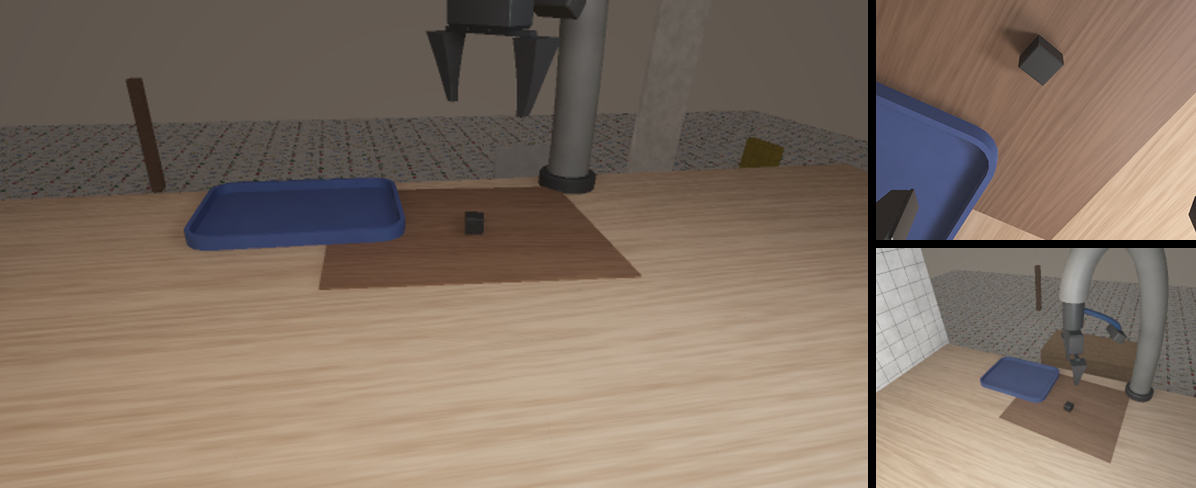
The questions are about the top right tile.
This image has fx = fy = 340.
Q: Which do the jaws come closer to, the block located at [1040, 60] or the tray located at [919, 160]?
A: block
